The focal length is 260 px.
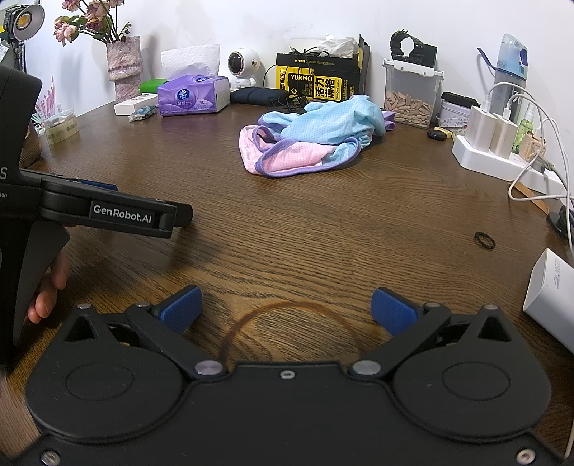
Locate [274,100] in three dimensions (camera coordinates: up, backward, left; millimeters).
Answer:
(253, -502, 26)

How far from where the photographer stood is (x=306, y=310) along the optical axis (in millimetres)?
150

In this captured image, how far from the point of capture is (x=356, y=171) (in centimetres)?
28.6

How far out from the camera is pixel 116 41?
574mm

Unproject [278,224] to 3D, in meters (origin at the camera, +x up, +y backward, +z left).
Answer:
(0.001, -0.212, 0.006)

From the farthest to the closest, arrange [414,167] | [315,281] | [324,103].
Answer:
1. [324,103]
2. [414,167]
3. [315,281]

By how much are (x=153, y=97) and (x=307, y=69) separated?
0.391m

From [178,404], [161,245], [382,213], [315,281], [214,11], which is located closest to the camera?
[178,404]

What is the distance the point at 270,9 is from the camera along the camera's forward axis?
50.8 centimetres

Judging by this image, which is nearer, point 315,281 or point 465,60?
point 315,281

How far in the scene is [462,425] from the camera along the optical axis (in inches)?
1.26

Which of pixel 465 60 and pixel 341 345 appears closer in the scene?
pixel 341 345

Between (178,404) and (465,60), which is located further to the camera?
(465,60)

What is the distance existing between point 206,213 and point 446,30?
580 millimetres

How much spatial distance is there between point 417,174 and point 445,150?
135mm

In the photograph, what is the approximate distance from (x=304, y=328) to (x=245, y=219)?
10.7 centimetres

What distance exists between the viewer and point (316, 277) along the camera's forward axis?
6.68 inches

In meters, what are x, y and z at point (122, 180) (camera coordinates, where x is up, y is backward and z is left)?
(0.054, -0.277, 0.198)

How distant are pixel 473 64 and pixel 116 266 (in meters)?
0.670

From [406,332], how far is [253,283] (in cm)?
11.3

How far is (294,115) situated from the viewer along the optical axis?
14.17 inches

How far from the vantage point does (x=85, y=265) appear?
0.556 ft

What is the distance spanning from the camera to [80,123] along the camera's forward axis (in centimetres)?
59.2
